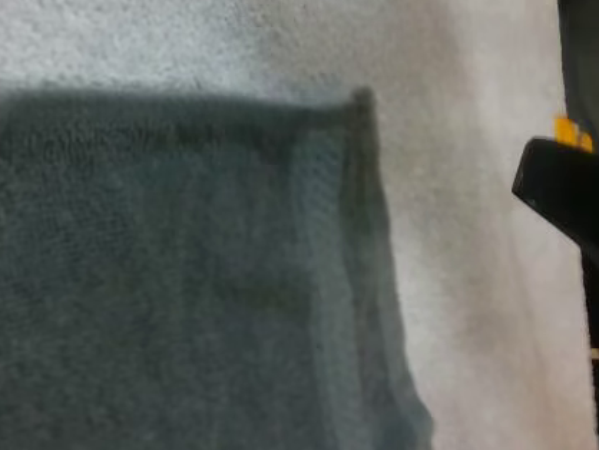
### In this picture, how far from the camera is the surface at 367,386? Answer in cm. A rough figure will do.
35 cm

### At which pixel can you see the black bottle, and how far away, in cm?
There isn't a black bottle in this view.

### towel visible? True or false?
true

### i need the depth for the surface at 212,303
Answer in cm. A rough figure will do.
27 cm

